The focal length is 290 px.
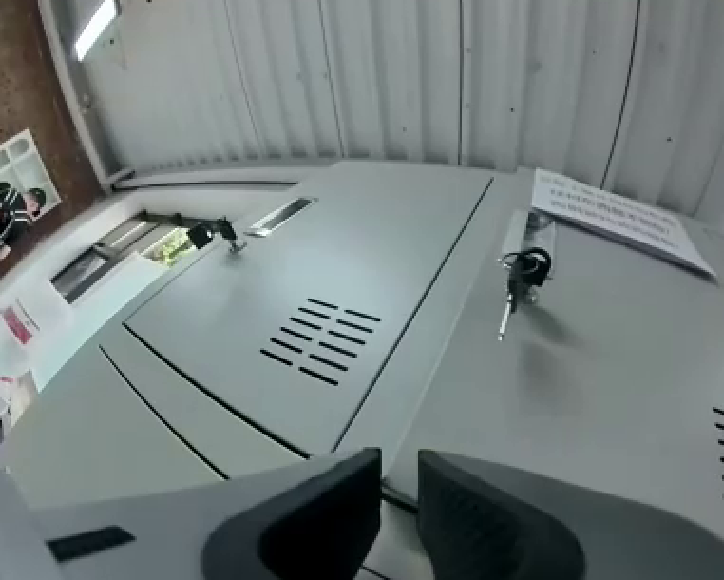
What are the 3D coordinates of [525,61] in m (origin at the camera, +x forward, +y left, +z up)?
(0.947, -0.659, 1.000)

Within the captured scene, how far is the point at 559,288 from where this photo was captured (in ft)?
0.625

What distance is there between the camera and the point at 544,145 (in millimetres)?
1119

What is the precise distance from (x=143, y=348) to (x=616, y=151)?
1.633 meters

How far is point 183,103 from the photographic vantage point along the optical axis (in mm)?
2078

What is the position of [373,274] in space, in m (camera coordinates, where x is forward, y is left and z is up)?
(0.236, -0.009, 0.012)

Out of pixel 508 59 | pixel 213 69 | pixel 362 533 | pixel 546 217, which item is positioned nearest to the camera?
pixel 362 533

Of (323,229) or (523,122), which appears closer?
(323,229)

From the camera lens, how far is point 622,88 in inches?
30.63

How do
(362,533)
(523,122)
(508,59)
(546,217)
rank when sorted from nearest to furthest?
1. (362,533)
2. (546,217)
3. (508,59)
4. (523,122)

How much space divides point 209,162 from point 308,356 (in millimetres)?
2844

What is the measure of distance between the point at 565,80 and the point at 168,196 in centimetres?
321.1

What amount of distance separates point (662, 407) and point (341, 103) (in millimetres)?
1828

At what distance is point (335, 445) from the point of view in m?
0.131

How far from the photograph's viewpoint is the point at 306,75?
1484 mm

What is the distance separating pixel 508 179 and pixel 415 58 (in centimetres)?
124.9

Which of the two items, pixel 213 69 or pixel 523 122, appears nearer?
pixel 523 122

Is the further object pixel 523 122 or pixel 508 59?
pixel 523 122

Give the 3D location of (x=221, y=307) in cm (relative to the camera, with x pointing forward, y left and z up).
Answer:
(23.6, 11.9, -1.3)

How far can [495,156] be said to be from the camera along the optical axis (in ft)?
4.221

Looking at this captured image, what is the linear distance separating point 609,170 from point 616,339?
4.637 ft

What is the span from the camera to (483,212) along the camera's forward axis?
296 mm

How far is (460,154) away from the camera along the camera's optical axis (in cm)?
137.4
